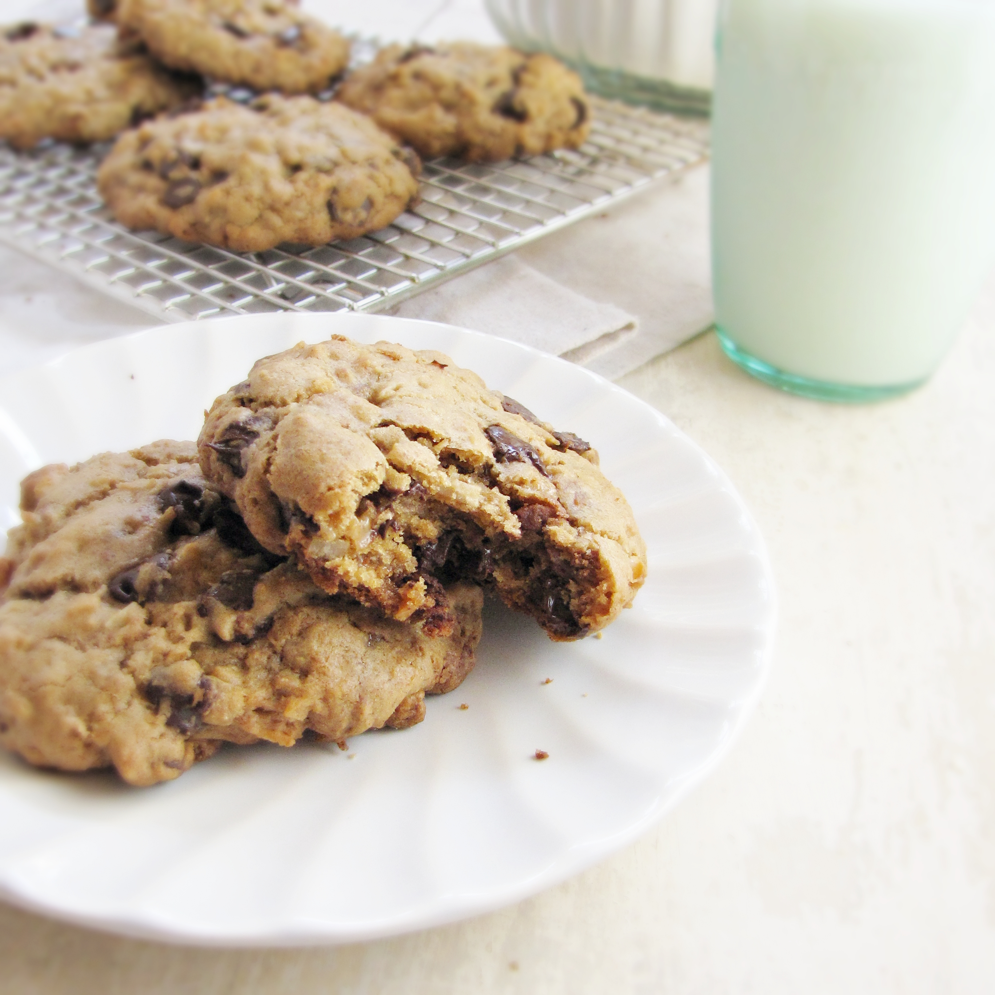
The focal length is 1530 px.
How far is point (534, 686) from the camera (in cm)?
26.6
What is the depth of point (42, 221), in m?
0.391
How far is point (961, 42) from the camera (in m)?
0.313
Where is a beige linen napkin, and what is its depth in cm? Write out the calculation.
Pixel: (597, 284)
Edges: (391, 314), (707, 254)
Span in the image = sqrt((707 - 391)^2 + (314 - 254)^2) = 322 px
Actual span: about 8.5 cm
Depth = focal length * actual span / span in the image = 1530 * 8.5 / 322 = 40.4 cm
